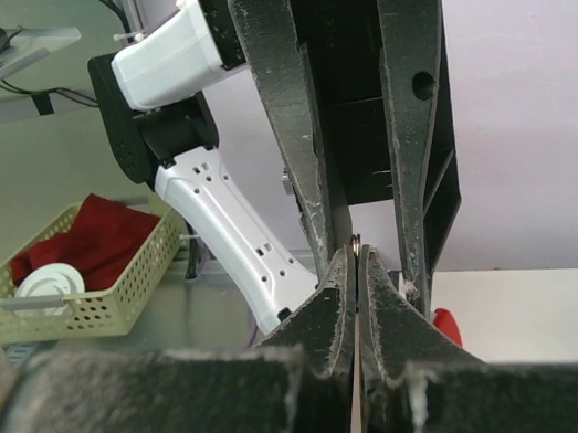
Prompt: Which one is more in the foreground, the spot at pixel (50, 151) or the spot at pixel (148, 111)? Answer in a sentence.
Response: Out of the spot at pixel (50, 151) and the spot at pixel (148, 111), closest to the camera is the spot at pixel (148, 111).

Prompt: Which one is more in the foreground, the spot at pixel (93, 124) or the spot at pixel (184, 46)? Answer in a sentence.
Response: Out of the spot at pixel (93, 124) and the spot at pixel (184, 46), closest to the camera is the spot at pixel (184, 46).

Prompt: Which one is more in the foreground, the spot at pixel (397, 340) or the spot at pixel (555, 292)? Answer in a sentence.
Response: Out of the spot at pixel (397, 340) and the spot at pixel (555, 292), closest to the camera is the spot at pixel (397, 340).

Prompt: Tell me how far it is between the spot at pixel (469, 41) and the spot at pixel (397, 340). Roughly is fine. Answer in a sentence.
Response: The spot at pixel (397, 340) lies at a distance from the spot at pixel (469, 41) of about 61 centimetres.

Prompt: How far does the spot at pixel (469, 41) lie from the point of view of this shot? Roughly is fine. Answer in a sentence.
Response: The range from the camera to the spot at pixel (469, 41) is 59 centimetres.

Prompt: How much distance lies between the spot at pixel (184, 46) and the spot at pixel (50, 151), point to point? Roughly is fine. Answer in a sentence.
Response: The spot at pixel (184, 46) and the spot at pixel (50, 151) sit about 67 centimetres from each other.

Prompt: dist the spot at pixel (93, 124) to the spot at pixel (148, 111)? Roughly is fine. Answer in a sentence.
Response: Between the spot at pixel (93, 124) and the spot at pixel (148, 111), the distance is 47 centimetres.

